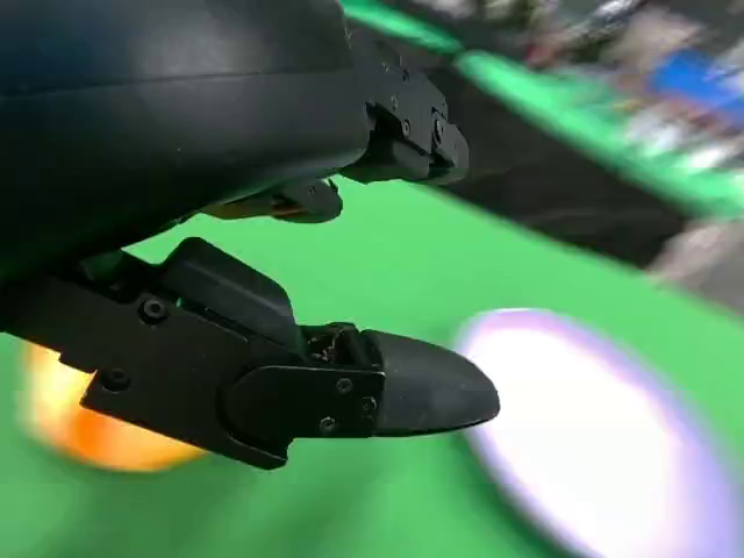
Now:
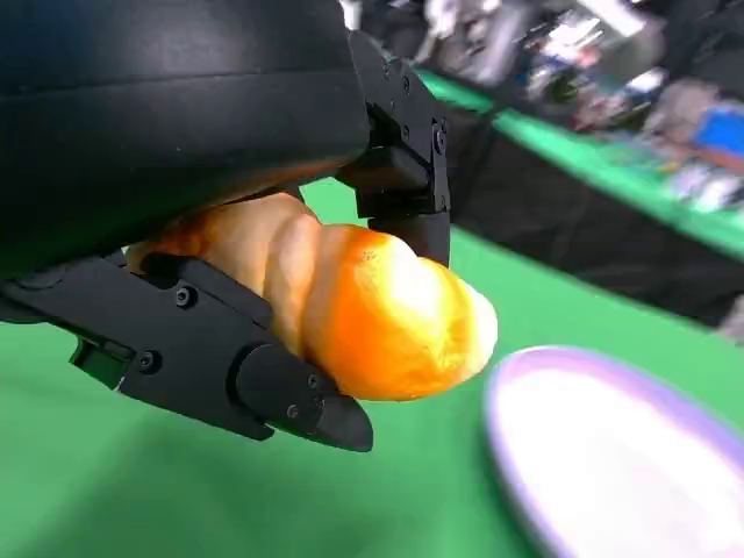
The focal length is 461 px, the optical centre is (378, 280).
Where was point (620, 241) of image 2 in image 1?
[573, 185]
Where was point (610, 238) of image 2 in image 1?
[564, 183]
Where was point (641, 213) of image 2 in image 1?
[594, 159]
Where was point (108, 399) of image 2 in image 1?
hidden
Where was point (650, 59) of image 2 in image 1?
out of view
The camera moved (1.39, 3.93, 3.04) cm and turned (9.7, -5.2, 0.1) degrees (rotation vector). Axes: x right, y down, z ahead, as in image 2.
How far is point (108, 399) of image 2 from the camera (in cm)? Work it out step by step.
In image 1: hidden, so can't triangulate
Estimated depth ~ 19.3 cm
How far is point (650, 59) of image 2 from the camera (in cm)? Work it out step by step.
In image 1: out of view, so can't triangulate
Estimated depth ~ 140.6 cm
